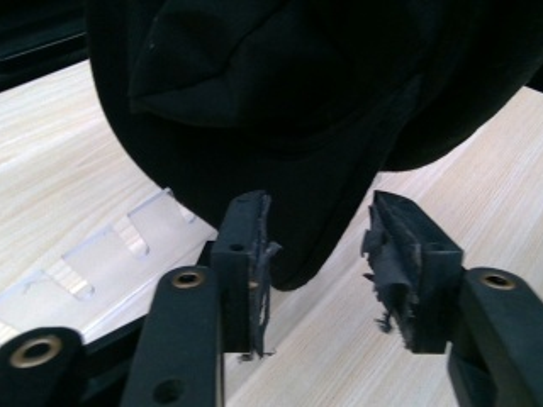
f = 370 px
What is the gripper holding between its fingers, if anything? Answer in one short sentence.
The gripper isn't holding anything.
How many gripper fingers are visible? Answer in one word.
Two
Quick sanity check: the spot at (x=445, y=321) more than 0.1 m out from the camera? (yes/no)
No
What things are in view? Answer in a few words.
Black cloth item, clear slotted plastic piece, wood-grain surface, gripper fingers
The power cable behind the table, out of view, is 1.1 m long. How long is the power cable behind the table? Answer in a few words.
1.1 m
